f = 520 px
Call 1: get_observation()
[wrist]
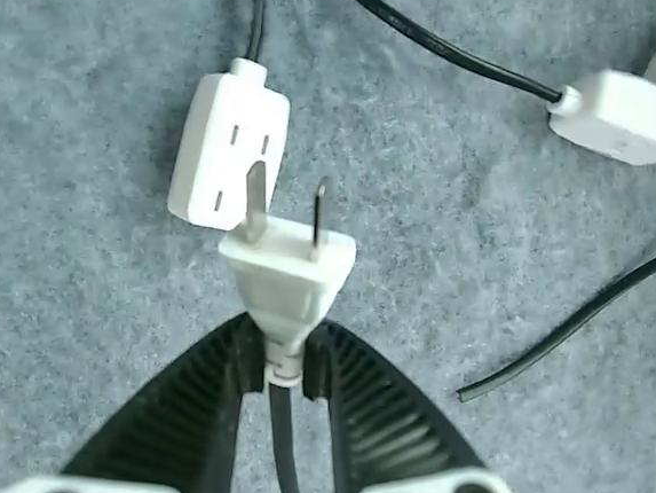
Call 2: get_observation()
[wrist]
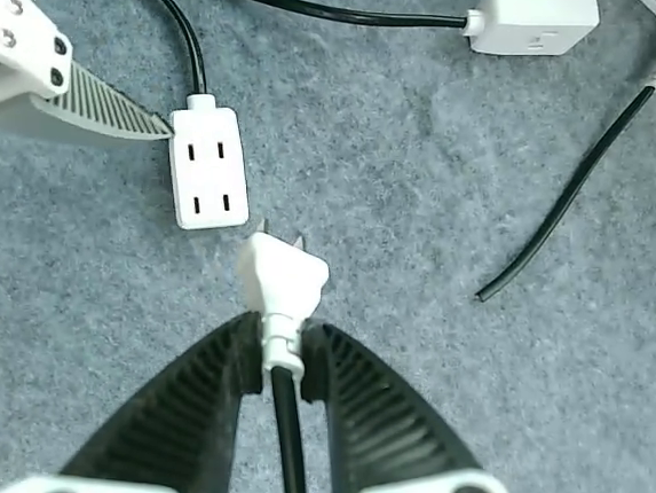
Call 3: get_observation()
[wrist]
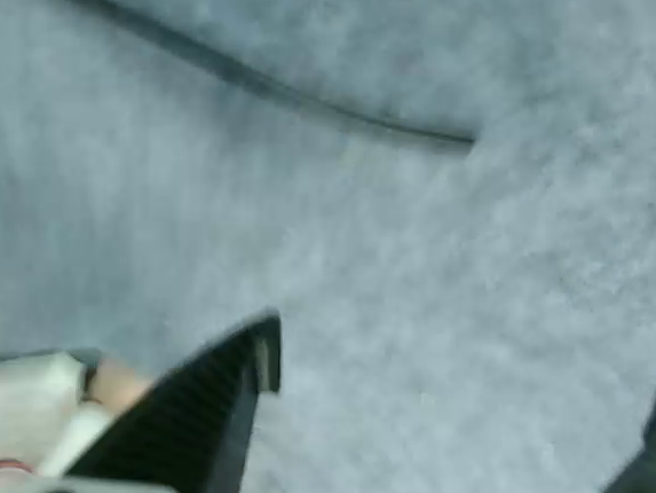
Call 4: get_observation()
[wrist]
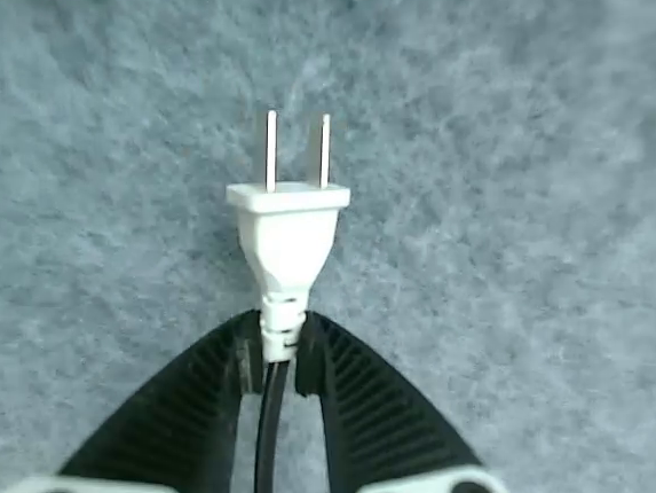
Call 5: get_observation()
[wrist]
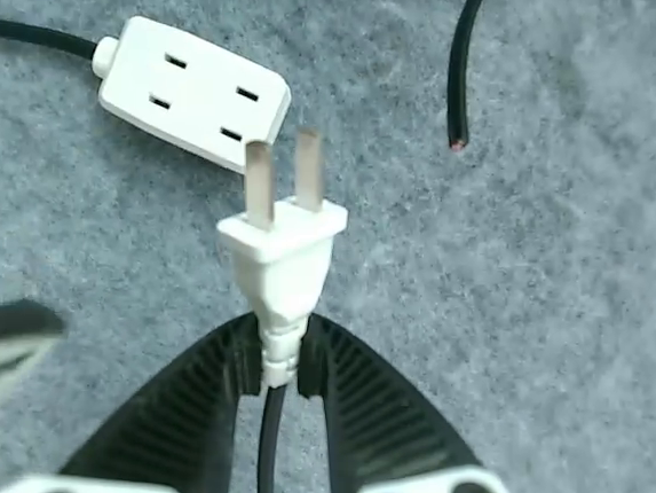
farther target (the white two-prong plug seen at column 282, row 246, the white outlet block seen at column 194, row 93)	The white outlet block
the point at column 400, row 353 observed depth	185 millimeters
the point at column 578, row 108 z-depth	176 millimeters
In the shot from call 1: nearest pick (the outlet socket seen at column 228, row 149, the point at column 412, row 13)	The outlet socket seen at column 228, row 149
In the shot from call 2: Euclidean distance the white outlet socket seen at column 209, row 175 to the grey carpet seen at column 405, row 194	97 millimeters
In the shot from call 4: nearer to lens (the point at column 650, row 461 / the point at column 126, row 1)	The point at column 126, row 1
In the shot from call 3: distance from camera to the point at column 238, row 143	145 millimeters
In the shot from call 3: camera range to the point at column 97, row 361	190 millimeters
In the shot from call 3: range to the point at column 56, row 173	154 millimeters
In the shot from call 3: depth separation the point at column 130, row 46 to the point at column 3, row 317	48 millimeters
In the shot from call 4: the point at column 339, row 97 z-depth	124 millimeters
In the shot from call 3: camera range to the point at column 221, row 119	142 millimeters
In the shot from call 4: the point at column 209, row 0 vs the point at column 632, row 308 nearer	The point at column 209, row 0
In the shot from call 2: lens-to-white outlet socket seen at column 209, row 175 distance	224 millimeters
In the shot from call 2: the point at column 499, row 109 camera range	265 millimeters
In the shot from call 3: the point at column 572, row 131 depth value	140 millimeters
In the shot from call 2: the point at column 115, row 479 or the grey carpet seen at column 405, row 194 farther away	The grey carpet seen at column 405, row 194
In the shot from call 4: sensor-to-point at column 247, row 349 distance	115 millimeters
